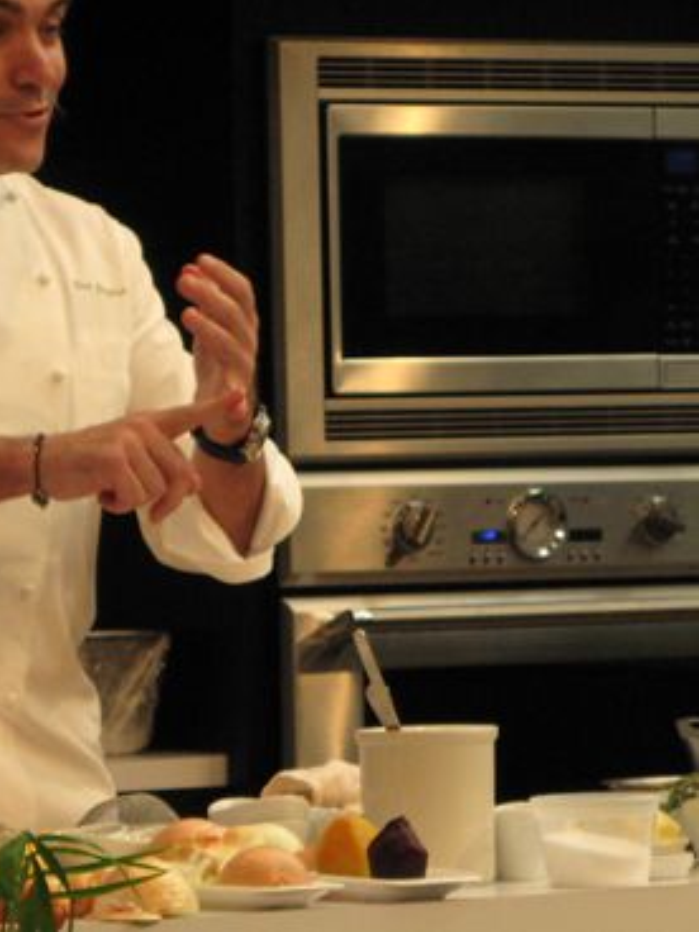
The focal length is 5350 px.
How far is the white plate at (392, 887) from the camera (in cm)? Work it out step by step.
Endpoints: (328, 889), (476, 884)
Actual size ≈ 11.3 cm
Size in pixels = √((476 − 328)² + (889 − 884)²) = 148 px
Depth = focal length × actual size ÷ size in pixels = 5350 × 11.3 ÷ 148 = 408.5 cm
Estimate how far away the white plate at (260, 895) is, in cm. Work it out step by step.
Endpoints: (197, 891), (341, 886)
Actual size ≈ 10.8 cm
Size in pixels = √((341 − 197)² + (891 − 886)²) = 144 px
Depth = focal length × actual size ÷ size in pixels = 5350 × 10.8 ÷ 144 = 401.3 cm
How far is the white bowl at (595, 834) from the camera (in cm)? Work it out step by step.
Endpoints: (533, 810), (659, 810)
Actual size ≈ 10.2 cm
Size in pixels = 659 − 533 = 126 px
Depth = focal length × actual size ÷ size in pixels = 5350 × 10.2 ÷ 126 = 433.1 cm
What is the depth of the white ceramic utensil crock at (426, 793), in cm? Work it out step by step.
Endpoints: (433, 724), (433, 874)
Actual size ≈ 12.2 cm
Size in pixels = 874 − 724 = 150 px
Depth = focal length × actual size ÷ size in pixels = 5350 × 12.2 ÷ 150 = 435.1 cm
